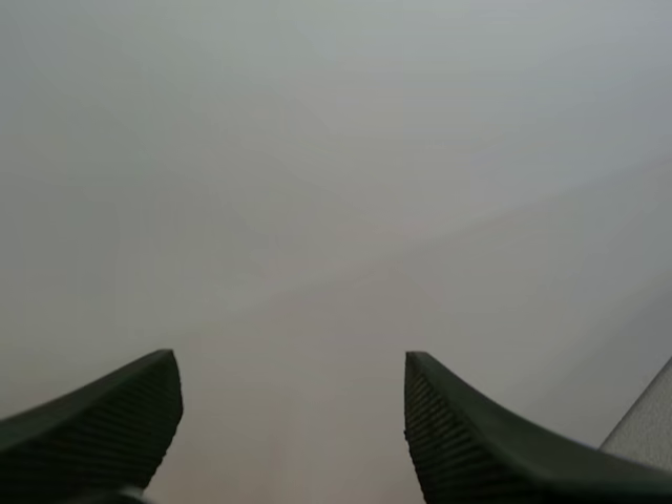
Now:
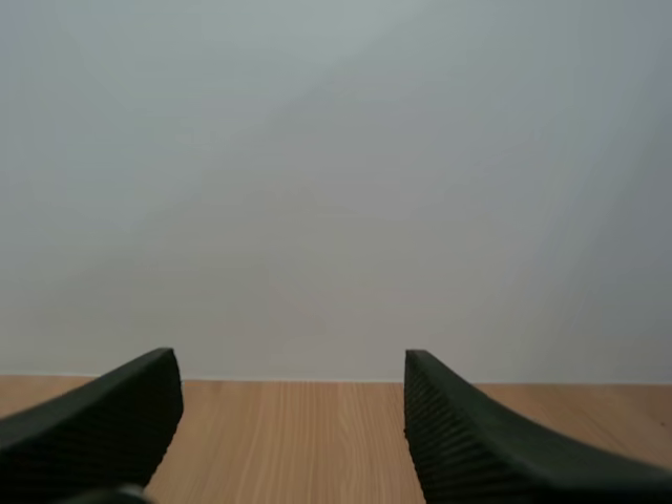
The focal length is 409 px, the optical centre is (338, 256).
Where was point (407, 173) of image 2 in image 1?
[315, 391]
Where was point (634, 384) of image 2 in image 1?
out of view
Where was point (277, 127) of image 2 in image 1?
[188, 335]
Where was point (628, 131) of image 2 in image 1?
[524, 389]
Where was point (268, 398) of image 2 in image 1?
out of view
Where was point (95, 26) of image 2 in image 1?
out of view
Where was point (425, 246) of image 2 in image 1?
[318, 445]
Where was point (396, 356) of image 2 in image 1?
out of view
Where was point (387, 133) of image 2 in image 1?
[303, 358]
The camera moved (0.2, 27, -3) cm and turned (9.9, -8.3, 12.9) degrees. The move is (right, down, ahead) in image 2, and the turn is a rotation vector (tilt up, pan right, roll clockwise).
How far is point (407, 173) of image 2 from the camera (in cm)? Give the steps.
In image 1: (315, 391)
Lens distortion: small
With the camera's turn undone = (315, 391) rotated by (-9.9, 8.3, -12.9) degrees = (416, 471)
Shift in y = 471 − 173 = 298 px
Pixels from centre = 471 − 256 = 215 px
Depth = (focal length × move down − pixels from centre × move ahead) / shift = (409 × 27 − 215 × (-3)) / 298 = (11043 − (-645)) / 298 = 11688 / 298 = 39.2 cm
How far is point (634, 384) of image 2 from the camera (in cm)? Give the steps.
In image 1: out of view, so can't triangulate
Depth by eye ≈ 45.8 cm
